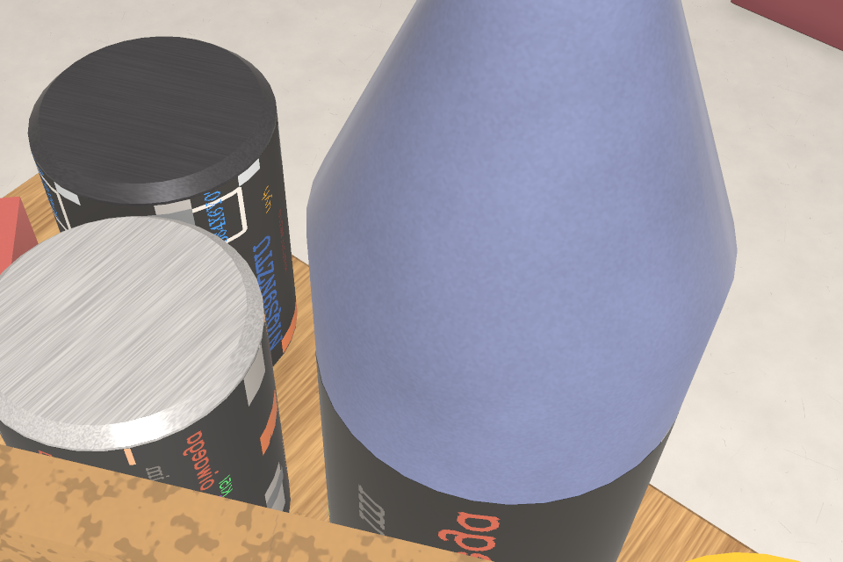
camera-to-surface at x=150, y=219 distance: 282 mm
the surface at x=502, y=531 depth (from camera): 196 mm
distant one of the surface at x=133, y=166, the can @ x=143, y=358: The surface at x=133, y=166
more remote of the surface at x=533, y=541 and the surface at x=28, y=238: The surface at x=28, y=238
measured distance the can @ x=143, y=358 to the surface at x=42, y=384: 24 mm
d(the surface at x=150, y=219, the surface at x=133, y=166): 22 mm
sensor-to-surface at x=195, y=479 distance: 266 mm
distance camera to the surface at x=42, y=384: 248 mm
